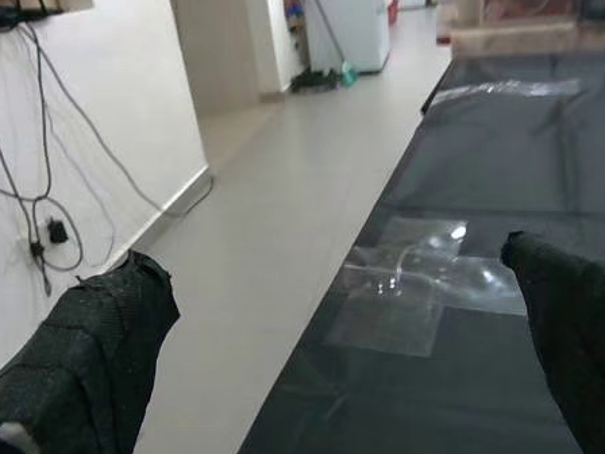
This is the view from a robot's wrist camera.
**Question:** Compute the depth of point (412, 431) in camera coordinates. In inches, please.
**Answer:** 9.0 in

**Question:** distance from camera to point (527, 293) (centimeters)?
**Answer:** 9.9 cm

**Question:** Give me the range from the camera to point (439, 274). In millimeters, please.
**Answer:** 324 mm

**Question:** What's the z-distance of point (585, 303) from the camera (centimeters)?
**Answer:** 8.0 cm

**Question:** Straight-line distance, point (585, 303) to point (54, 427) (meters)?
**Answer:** 0.074 m

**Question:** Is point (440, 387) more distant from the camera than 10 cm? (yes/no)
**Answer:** yes

